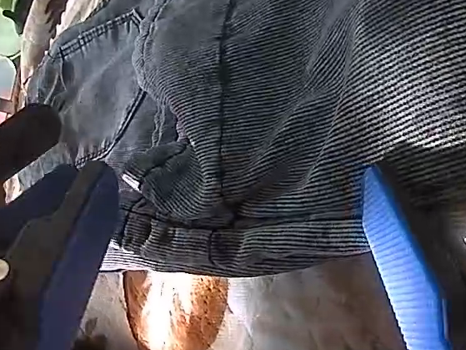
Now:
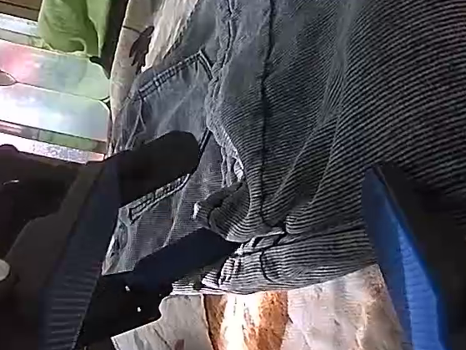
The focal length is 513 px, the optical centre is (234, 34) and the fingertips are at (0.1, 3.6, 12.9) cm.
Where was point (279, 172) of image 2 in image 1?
[243, 147]
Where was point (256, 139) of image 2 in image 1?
[211, 107]
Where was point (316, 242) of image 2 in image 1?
[290, 232]
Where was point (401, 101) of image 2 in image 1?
[429, 83]
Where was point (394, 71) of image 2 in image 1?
[419, 48]
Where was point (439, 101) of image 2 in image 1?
out of view
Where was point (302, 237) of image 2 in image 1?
[272, 221]
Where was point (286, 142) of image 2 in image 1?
[251, 114]
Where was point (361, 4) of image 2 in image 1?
out of view
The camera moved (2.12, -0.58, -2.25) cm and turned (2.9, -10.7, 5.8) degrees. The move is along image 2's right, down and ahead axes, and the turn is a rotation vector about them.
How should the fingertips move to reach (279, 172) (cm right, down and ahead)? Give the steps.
Match in image 1: (243, 147)
Lens distortion: small
Corrected for the turn = (243, 147) rotated by (-2.9, 10.7, -5.8) degrees = (354, 171)
Disparity in x = 354 − 279 = 75 px
Pixels from centre = 354 − 234 = 120 px
Depth = (focal length × move right − pixels from centre × move ahead) / disparity = (513 × 2.12 − 120 × (-2.25)) / 75 = (1087.56 − (-270)) / 75 = 1357.56 / 75 = 18.1 cm
Right of the camera = (x − centre x) × depth / focal length = (279 − 234) × 18.1 / 513 = 1.6 cm
Down from the camera = (y − centre y) × depth / focal length = (172 − 34) × 18.1 / 513 = 4.9 cm
From the fingertips = (right, down, depth) − fingertips = (1.6, 4.9, 18.1) − (0.1, 3.6, 12.9) = (1.5, 1.3, 5.2) cm
Is that point where the fingertips would close? no
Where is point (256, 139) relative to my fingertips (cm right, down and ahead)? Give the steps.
Match in image 1: (211, 107)
Lens distortion: small
Corrected for the turn = (211, 107) rotated by (-2.9, 10.7, -5.8) degrees = (316, 132)
Disparity in x = 316 − 256 = 60 px
Pixels from centre = 316 − 234 = 82 px
Depth = (focal length × move right − pixels from centre × move ahead) / disparity = (513 × 2.12 − 82 × (-2.25)) / 60 = (1087.56 − (-184.5)) / 60 = 1272.06 / 60 = 21.2 cm
Right of the camera = (x − centre x) × depth / focal length = (256 − 234) × 21.2 / 513 = 0.9 cm
Down from the camera = (y − centre y) × depth / focal length = (139 − 34) × 21.2 / 513 = 4.3 cm
From the fingertips = (right, down, depth) − fingertips = (0.9, 4.3, 21.2) − (0.1, 3.6, 12.9) = (0.8, 0.7, 8.3) cm
Is that point where the fingertips would close? no
